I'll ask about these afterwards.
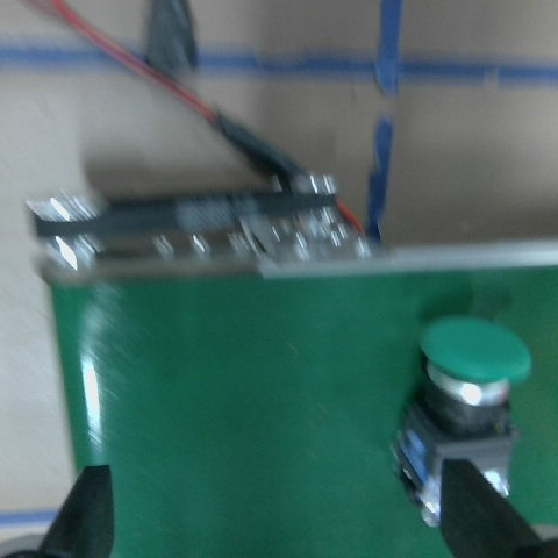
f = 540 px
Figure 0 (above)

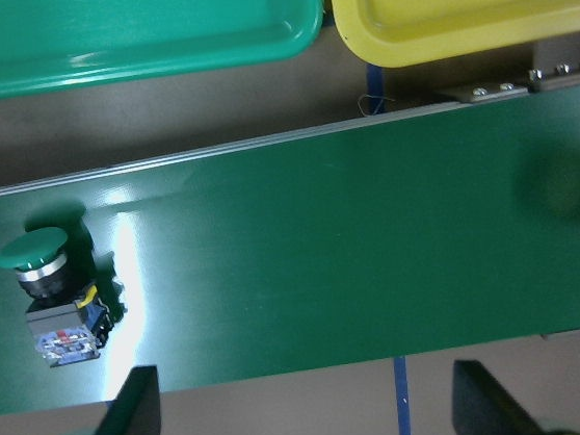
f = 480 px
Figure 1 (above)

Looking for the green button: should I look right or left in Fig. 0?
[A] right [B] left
A
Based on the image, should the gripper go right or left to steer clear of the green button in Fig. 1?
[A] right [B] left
A
